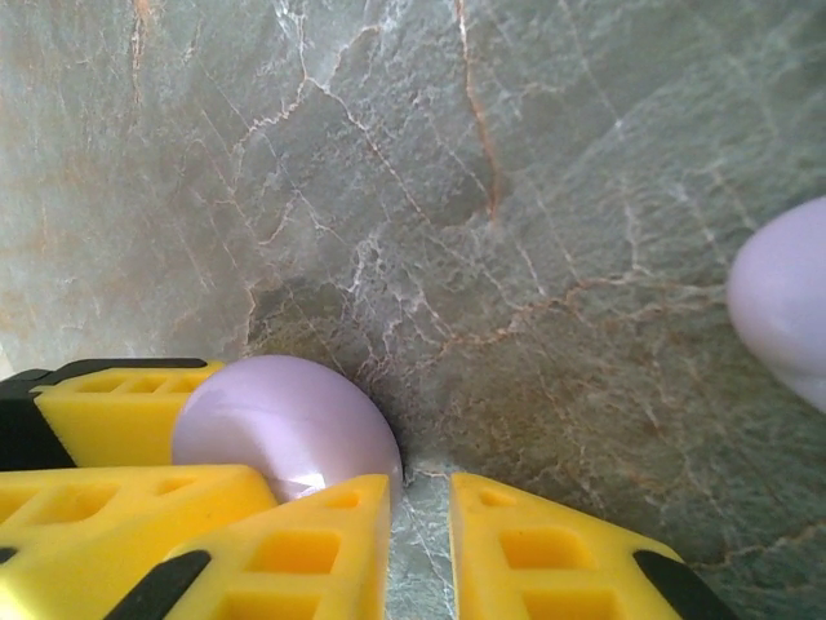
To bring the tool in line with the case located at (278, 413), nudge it left.
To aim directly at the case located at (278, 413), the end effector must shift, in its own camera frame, up.
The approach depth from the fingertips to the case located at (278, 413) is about 0.5 centimeters.
